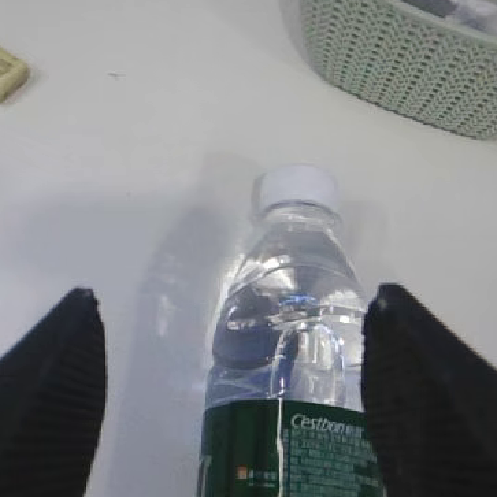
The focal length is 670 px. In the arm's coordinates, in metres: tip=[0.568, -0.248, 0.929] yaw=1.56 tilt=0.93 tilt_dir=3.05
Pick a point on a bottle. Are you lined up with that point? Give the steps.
Bottle: at (293, 356)
Spot straight below the gripper: (183, 423)
Error right in the picture ≈ 0.031 m
Error up in the picture ≈ 0.012 m
Picture right, in the arm's axes = (cos(yaw), sin(yaw)) = (cos(1.56), sin(1.56)) = (0.011, 1.000)
Picture up, in the arm's axes = (-sin(yaw), cos(yaw)) = (-1.000, 0.011)
Move = error right * picture right + error up * picture up = 0.031 * (0.011, 1.000) + 0.012 * (-1.000, 0.011) = (-0.012, 0.031) m
New position = tip + move = (0.568, -0.248) + (-0.012, 0.031) = (0.556, -0.217) m
Distance to move = sqrt((-0.012)^2 + 0.031^2) = 0.033 m
Lined up (within 0.02 m)? 0.033 >= 0.02, so no
